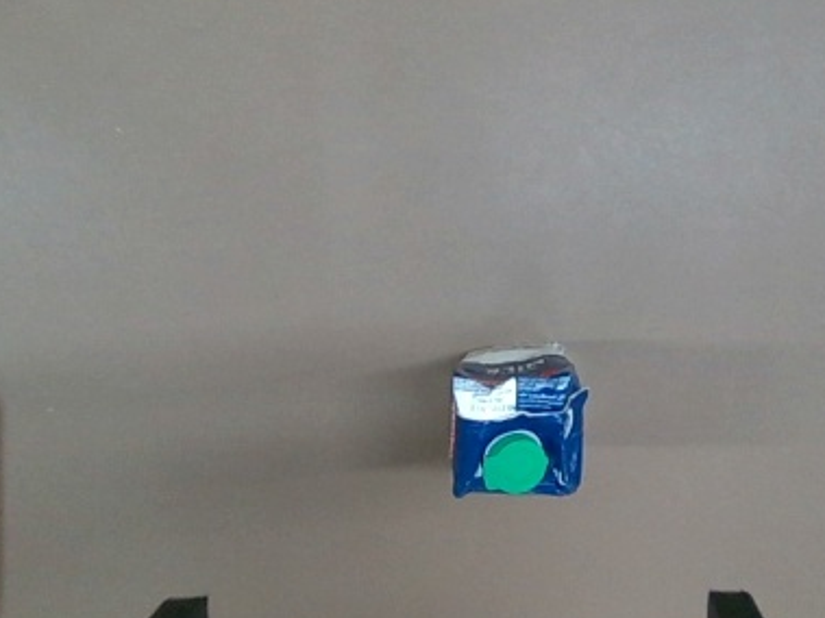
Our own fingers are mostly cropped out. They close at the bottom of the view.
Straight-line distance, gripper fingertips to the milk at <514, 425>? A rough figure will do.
The gap is 11 in.
